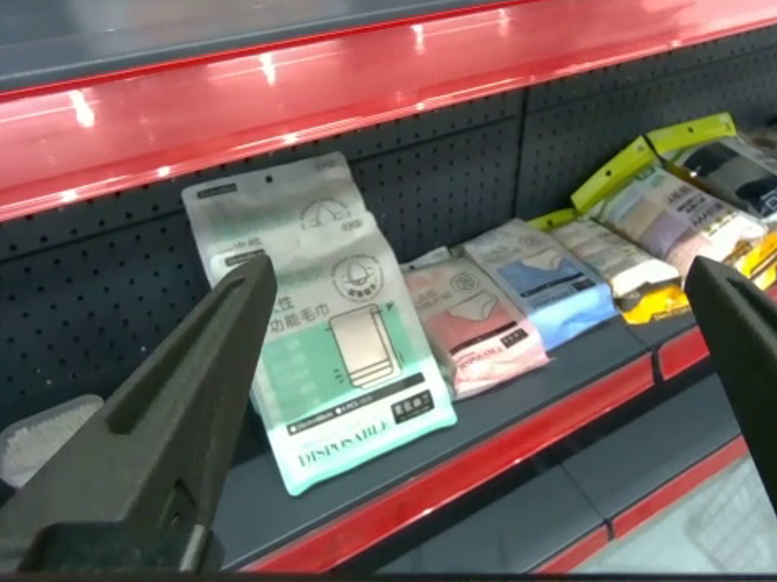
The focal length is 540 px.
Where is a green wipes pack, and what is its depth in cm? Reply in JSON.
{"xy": [351, 399], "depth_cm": 52.5}
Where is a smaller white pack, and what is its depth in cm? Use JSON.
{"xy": [486, 341], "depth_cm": 59.9}
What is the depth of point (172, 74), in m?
0.21
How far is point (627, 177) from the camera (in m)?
0.79
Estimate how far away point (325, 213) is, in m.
0.59
